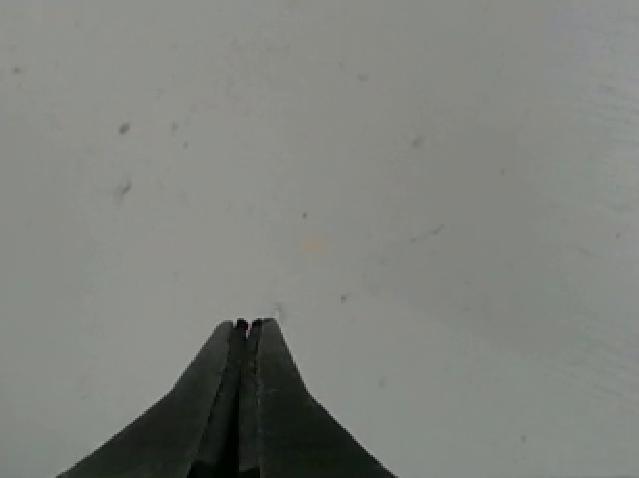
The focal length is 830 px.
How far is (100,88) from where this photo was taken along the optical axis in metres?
0.358

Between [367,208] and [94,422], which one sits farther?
[94,422]

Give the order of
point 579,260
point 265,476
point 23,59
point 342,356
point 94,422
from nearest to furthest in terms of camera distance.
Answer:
point 265,476, point 579,260, point 342,356, point 94,422, point 23,59

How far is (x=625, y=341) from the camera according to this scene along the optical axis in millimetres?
272

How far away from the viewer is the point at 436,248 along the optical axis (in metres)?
0.298

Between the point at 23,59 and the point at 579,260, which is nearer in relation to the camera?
the point at 579,260

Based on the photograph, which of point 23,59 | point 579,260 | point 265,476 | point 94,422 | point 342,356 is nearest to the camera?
point 265,476

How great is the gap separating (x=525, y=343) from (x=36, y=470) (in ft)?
0.686

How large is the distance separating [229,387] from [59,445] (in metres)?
0.262

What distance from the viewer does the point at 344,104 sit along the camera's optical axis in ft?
1.039

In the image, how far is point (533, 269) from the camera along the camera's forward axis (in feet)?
0.935

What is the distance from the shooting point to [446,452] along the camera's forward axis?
0.287 m

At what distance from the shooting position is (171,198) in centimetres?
33.9

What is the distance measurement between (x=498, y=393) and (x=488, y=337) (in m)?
0.019

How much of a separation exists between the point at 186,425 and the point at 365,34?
24.7 cm

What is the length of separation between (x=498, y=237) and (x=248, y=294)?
0.097 meters

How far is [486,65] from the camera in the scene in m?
0.300

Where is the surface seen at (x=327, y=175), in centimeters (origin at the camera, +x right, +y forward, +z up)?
(0.3, 31.5, 2.4)

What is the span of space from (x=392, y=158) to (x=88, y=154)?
137 mm

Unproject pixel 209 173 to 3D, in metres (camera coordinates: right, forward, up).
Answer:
(-0.045, 0.334, 0.027)

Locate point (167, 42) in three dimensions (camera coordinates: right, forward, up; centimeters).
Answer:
(-6.5, 34.9, 8.4)

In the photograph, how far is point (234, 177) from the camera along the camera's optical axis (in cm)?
32.9
